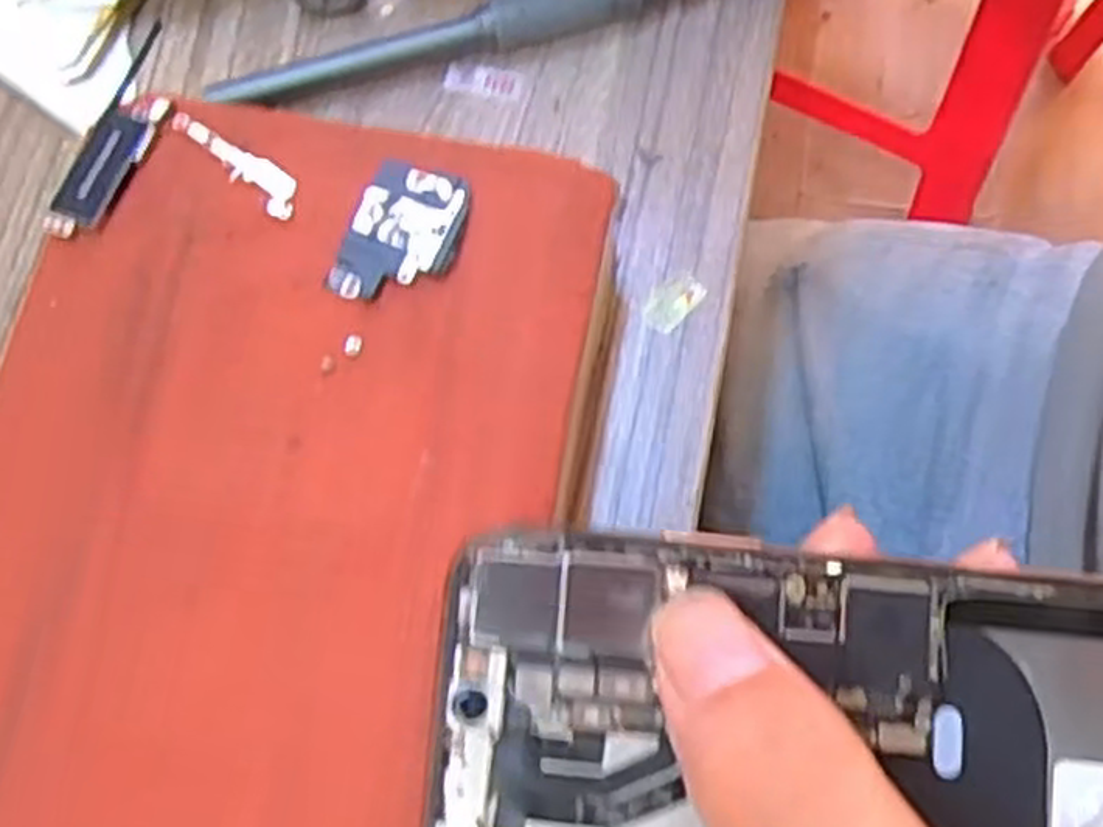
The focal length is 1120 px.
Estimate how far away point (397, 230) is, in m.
0.225
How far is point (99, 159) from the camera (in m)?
0.233
